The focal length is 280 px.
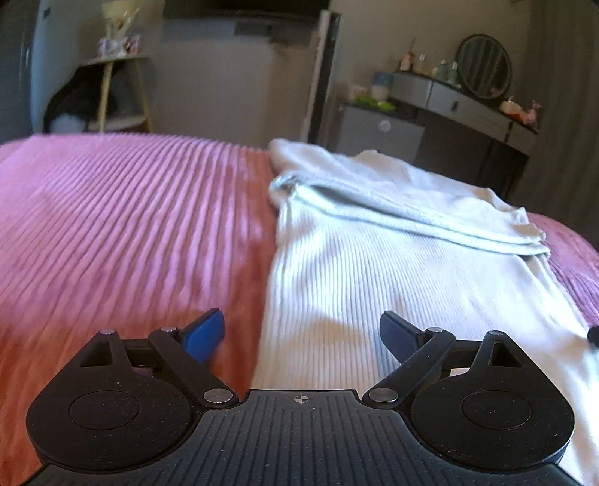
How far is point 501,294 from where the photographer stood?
19.7cm

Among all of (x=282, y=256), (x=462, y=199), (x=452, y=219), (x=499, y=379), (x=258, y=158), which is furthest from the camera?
(x=258, y=158)

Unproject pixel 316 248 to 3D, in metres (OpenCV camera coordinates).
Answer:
(0.011, 0.002, 0.192)

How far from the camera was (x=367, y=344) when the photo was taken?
0.142 metres

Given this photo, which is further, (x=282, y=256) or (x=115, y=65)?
(x=115, y=65)

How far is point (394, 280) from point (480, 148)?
183.3 cm

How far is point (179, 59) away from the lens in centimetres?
127.4

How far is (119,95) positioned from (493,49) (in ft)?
7.699

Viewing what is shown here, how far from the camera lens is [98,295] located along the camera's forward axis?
0.478 ft

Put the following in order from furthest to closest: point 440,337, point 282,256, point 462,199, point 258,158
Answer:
point 258,158 → point 462,199 → point 282,256 → point 440,337

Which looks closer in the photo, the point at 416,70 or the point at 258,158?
the point at 258,158

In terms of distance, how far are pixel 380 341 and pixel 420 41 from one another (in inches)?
65.18

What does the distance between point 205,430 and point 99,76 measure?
6.303 ft

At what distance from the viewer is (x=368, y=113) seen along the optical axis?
1083 millimetres

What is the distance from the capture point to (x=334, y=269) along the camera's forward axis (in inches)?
7.15

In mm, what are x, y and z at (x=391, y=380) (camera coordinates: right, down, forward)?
(25, 36, 66)

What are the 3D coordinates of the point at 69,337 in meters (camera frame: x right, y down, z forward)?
(-0.135, 0.054, 0.115)

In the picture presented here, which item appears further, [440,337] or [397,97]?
[397,97]

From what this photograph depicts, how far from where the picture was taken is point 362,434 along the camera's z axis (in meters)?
0.048

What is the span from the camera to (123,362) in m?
0.065

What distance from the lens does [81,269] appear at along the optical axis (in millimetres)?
157

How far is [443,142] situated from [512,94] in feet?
2.051

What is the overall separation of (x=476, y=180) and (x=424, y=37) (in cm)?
100.7
